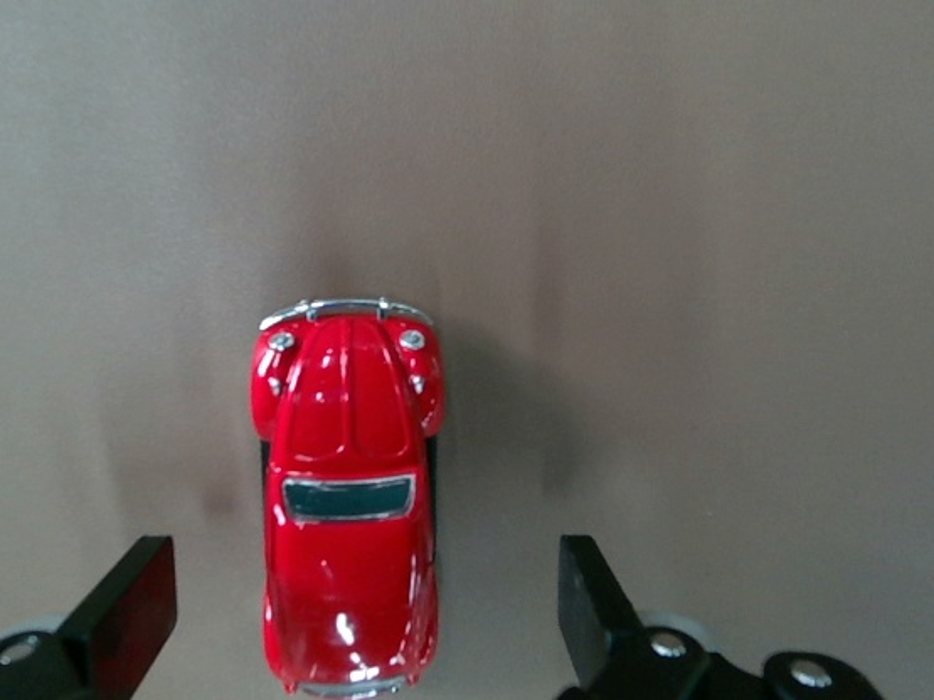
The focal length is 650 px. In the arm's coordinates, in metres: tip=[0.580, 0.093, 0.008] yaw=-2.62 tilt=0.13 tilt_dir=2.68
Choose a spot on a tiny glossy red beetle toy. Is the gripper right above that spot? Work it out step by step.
Tiny glossy red beetle toy: at (349, 500)
Going straight down, the gripper lands at: (368, 550)
Error right in the image: about -0.004 m
Error up in the image: about 0.025 m
Image right, in the arm's axes = (cos(yaw), sin(yaw)) = (cos(-2.62), sin(-2.62)) = (-0.867, -0.498)
Image up, in the arm's axes = (-sin(yaw), cos(yaw)) = (0.498, -0.867)
Move = error right * image right + error up * image up = -0.004 * (-0.867, -0.498) + 0.025 * (0.498, -0.867) = (0.016, -0.020) m
New position = tip + move = (0.580, 0.093) + (0.016, -0.020) = (0.596, 0.073) m
Length of the move = sqrt(0.016^2 + (-0.020)^2) = 0.026 m
Lined up (within 0.02 m)? 0.026 >= 0.02, so no
